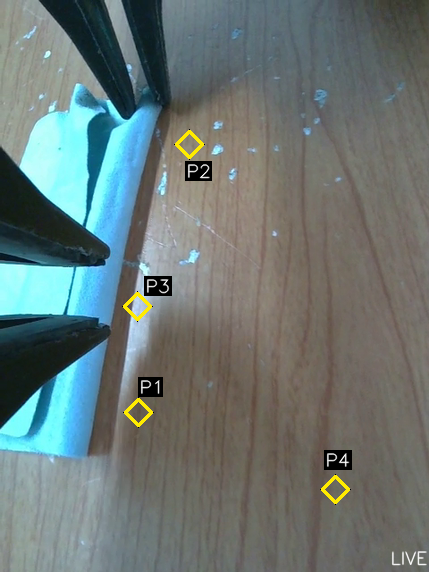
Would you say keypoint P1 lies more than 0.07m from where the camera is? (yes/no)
yes
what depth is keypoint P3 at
0.118m
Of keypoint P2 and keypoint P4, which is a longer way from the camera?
keypoint P2
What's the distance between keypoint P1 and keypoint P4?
0.058m
